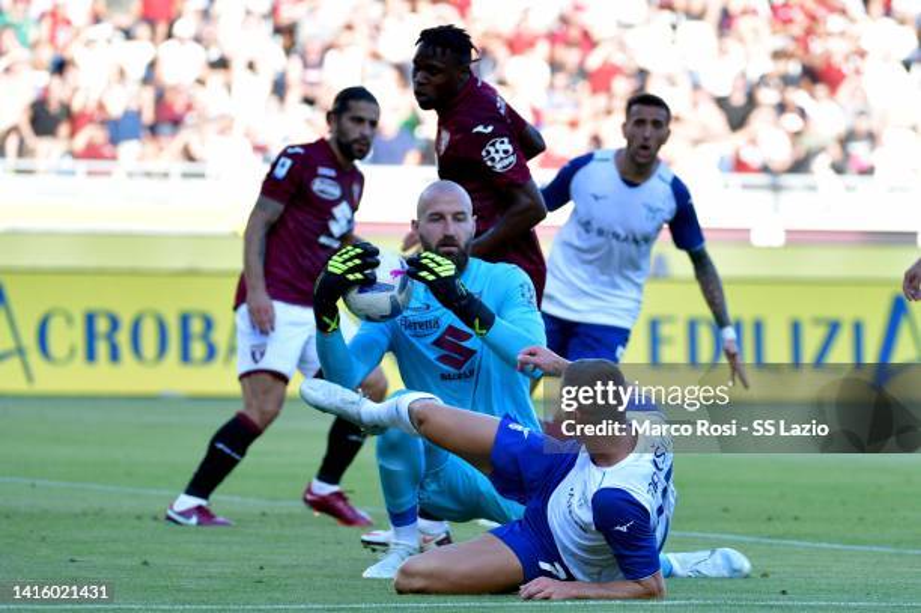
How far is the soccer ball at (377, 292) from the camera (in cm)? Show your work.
Edges: (401, 255), (355, 316)
Real size ≈ 29.6 cm
Size in pixels = √((401 - 355)² + (316 - 255)²) = 76 px
Focal length ≈ 3790 px
Depth = focal length × real size / size in pixels = 3790 × 29.6 / 76 = 1476.1 cm
